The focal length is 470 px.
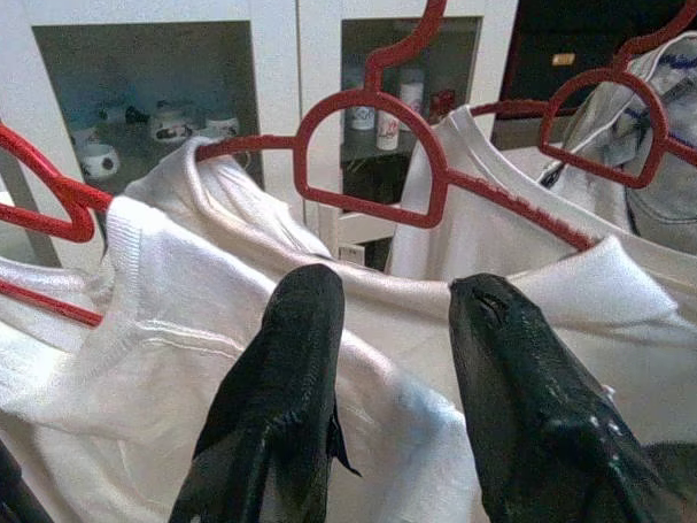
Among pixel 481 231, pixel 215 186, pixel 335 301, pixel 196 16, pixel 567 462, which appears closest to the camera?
pixel 567 462

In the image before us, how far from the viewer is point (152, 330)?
16.6cm

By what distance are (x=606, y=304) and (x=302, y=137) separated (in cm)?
15.4

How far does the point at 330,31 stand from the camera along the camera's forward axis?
62.1 centimetres

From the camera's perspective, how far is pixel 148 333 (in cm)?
16.7

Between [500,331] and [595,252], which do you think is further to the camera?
[595,252]

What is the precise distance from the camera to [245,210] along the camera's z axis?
242mm

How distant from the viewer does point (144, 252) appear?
0.152 meters

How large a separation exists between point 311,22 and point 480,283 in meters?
0.609

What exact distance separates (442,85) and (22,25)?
610 mm

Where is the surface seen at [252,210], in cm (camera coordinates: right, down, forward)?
(-4.9, -2.6, 24.2)

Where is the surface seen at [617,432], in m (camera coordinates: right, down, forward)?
(0.034, 0.022, 0.058)

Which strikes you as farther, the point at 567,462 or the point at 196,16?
the point at 196,16

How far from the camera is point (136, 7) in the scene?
52.3 centimetres

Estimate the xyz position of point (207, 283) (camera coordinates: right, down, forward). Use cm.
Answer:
(-4.6, 0.7, 15.5)

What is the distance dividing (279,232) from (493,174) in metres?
0.176

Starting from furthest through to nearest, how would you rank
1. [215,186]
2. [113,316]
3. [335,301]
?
[215,186]
[113,316]
[335,301]

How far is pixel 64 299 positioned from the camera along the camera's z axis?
7.63 inches

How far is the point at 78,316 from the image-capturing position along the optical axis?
0.620ft

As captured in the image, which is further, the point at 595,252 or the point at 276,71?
the point at 276,71

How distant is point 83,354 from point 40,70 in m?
0.474

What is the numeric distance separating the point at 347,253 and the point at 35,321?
67.7 centimetres

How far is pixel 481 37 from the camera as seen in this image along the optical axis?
72.2cm
